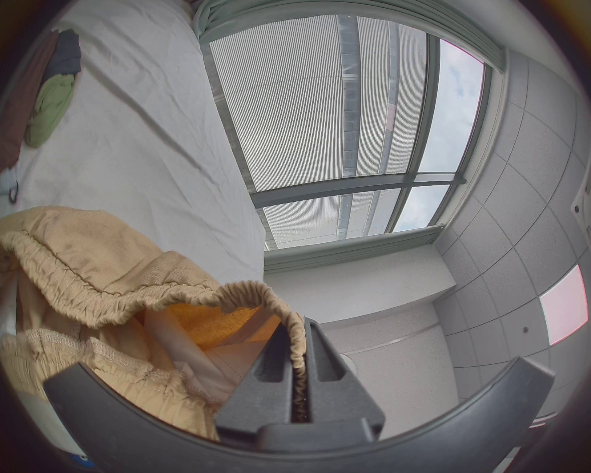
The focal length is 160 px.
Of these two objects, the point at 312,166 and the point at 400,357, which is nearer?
the point at 312,166

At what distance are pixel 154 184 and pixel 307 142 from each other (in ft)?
3.644

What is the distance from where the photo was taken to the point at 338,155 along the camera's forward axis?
1254 millimetres

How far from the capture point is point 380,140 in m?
1.148

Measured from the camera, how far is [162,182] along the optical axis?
1.241 feet

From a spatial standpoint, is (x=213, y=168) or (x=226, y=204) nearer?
(x=213, y=168)

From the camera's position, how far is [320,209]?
159.7 cm

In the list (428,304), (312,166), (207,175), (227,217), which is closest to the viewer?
(207,175)

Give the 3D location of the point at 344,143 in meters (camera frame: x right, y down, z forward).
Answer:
(0.407, -0.767, 1.166)

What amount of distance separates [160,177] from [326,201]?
4.500ft

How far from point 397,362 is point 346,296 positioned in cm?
151.3

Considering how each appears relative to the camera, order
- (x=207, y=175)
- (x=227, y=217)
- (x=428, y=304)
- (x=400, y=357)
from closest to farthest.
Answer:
(x=207, y=175)
(x=227, y=217)
(x=400, y=357)
(x=428, y=304)

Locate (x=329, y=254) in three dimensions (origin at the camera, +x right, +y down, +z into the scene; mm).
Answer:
(440, 225, 1988)

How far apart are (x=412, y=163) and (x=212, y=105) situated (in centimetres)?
179.1

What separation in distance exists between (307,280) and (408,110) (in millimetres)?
2174

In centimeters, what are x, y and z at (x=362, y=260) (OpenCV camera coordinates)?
(97.7, 34.7, 219.6)

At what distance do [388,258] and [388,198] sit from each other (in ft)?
3.281

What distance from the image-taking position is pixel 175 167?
0.435 metres

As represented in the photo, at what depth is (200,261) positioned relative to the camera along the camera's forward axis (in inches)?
20.98

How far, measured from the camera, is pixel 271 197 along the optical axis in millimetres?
1428

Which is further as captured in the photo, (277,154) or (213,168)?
(277,154)

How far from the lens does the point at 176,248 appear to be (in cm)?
41.9

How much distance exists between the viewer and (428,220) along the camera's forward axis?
2.036 meters
